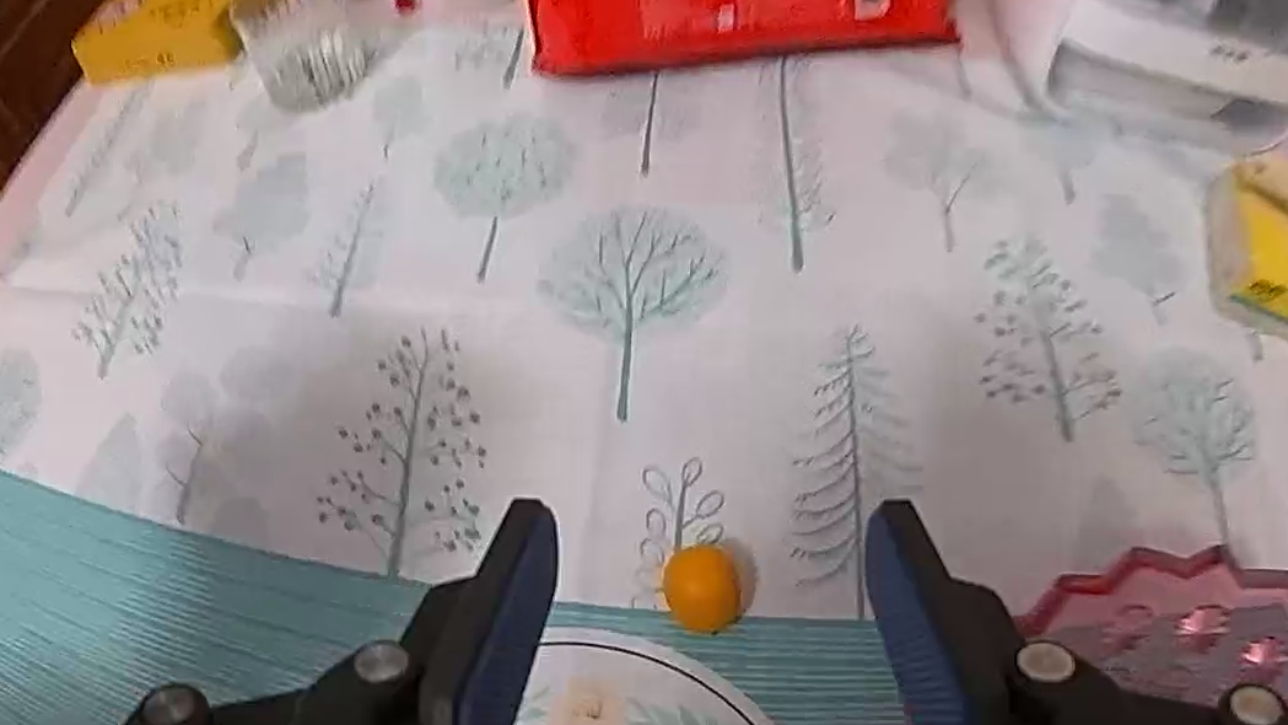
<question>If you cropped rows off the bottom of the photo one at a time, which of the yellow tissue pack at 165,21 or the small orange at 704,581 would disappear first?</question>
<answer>The small orange.</answer>
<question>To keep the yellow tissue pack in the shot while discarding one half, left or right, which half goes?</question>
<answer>Right.</answer>
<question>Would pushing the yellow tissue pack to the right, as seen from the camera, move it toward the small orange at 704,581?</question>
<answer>Yes.</answer>
